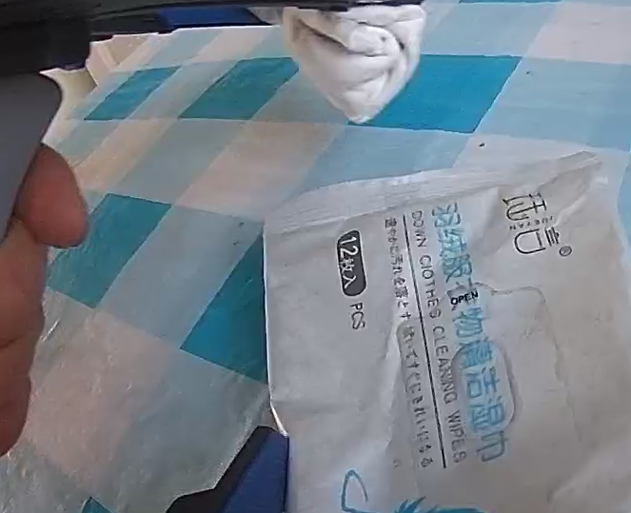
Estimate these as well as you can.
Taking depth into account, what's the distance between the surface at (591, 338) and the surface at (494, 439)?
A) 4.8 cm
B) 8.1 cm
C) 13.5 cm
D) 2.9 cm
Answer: D)
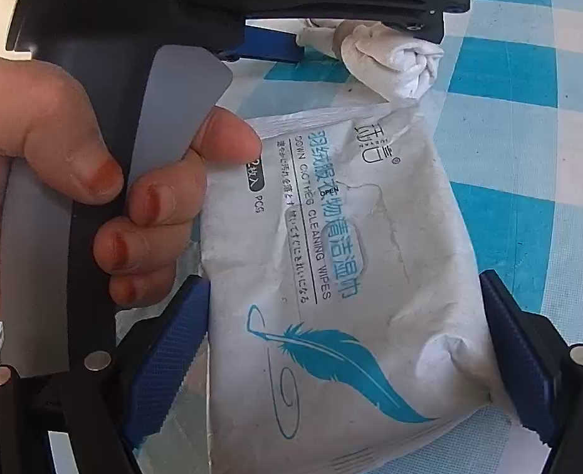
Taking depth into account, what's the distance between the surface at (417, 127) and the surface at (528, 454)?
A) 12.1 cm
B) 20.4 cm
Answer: A)
